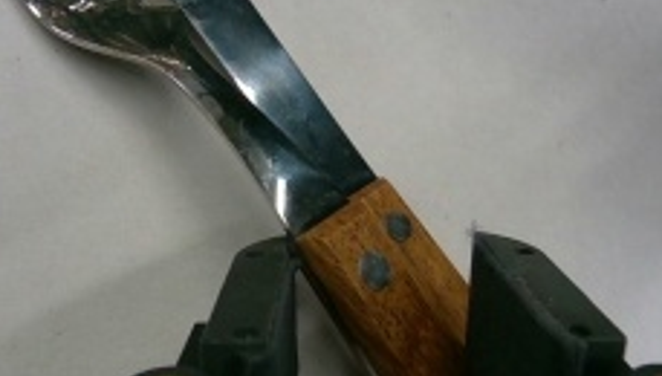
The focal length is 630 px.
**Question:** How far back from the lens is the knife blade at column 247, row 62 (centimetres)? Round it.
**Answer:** 12 centimetres

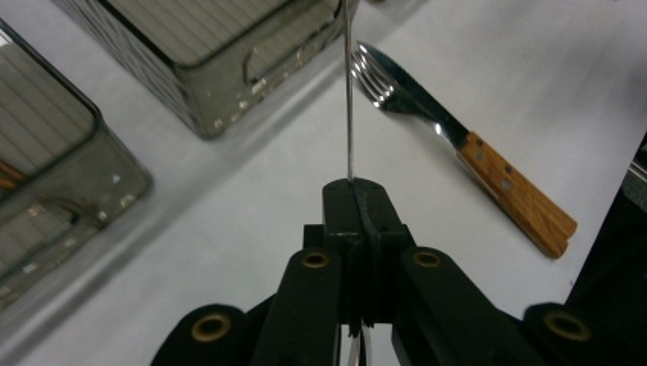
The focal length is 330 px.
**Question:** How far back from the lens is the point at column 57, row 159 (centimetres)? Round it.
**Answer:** 12 centimetres

